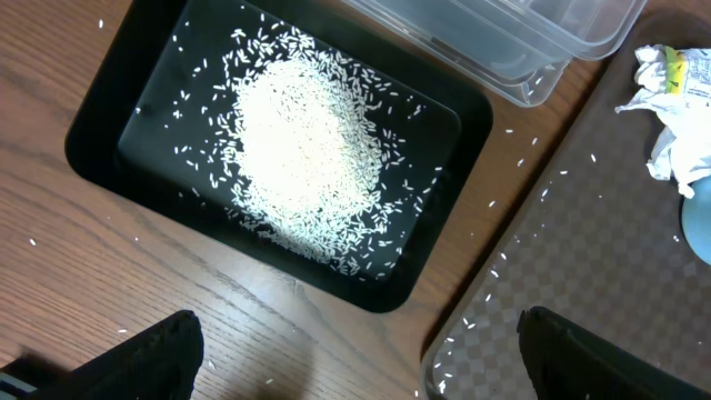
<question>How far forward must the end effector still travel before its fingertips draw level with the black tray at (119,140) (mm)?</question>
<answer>207</answer>
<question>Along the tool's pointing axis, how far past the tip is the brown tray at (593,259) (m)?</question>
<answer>0.195</answer>
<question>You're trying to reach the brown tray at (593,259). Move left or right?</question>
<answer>right</answer>
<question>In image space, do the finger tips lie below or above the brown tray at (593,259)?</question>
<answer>below</answer>
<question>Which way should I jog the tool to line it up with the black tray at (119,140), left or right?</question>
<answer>left</answer>
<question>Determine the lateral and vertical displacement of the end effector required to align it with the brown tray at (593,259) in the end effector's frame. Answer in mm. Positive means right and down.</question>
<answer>(212, 116)</answer>
